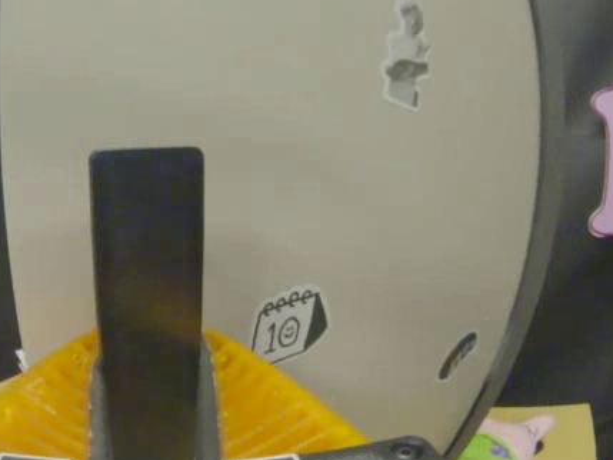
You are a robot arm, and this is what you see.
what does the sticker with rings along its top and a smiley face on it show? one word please calendar
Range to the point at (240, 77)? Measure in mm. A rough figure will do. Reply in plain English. I'd estimate 177 millimeters.
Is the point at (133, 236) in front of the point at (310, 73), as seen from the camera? Yes
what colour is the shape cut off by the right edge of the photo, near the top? it's pink.
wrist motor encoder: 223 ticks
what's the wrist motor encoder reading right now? it's reading 223 ticks.
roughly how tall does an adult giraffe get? around 5 metres
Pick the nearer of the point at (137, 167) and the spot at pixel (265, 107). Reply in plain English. The point at (137, 167).
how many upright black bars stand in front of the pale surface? just one
